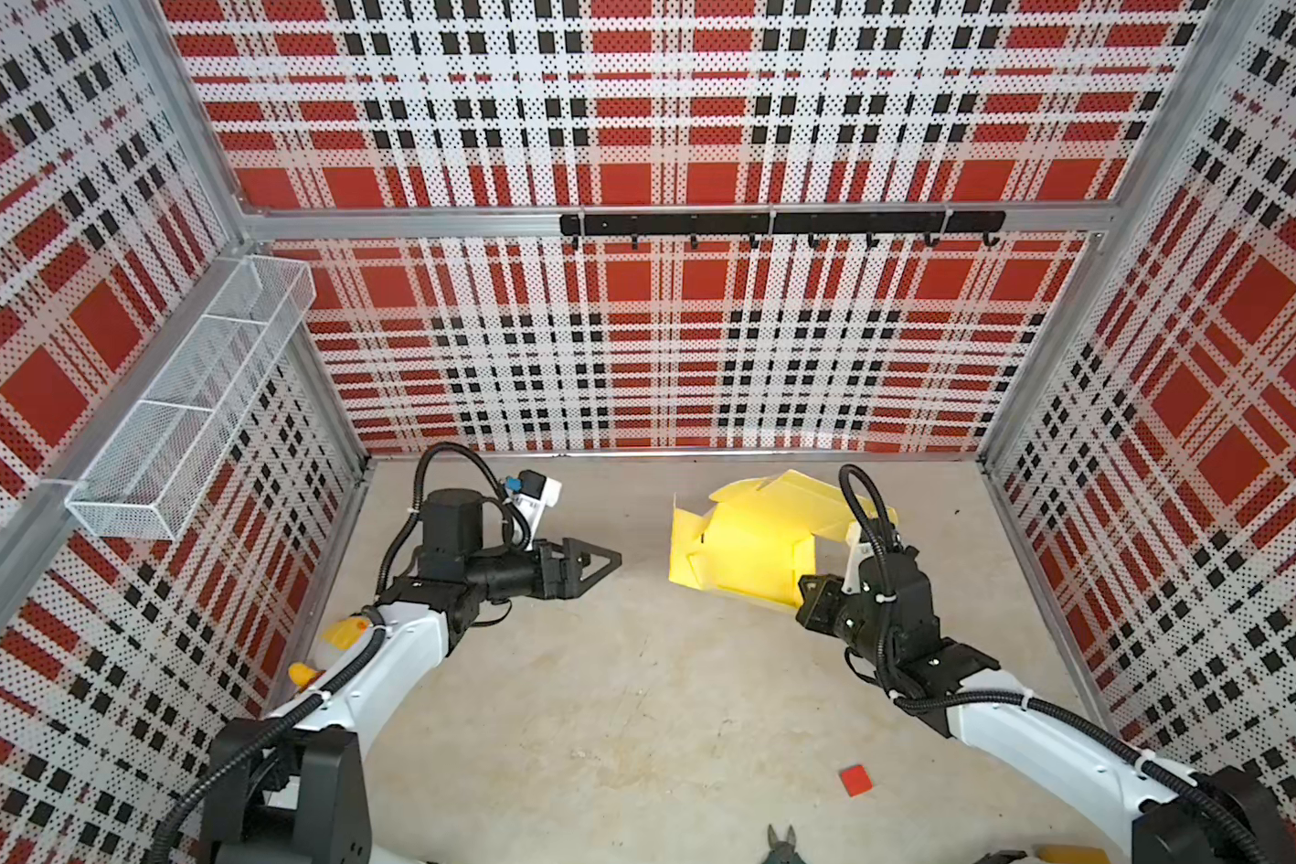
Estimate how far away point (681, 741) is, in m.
0.901
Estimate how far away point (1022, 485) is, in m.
1.189
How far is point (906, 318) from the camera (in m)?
1.067
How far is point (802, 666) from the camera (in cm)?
96.7
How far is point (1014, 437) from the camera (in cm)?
119.2
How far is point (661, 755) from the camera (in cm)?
89.2
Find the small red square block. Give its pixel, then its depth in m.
(855, 778), 0.868 m
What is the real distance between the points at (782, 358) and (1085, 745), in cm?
78.0
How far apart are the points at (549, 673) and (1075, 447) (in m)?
0.877
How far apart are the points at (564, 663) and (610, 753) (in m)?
0.150
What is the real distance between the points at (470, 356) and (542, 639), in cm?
48.6
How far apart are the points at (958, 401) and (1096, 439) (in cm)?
24.7
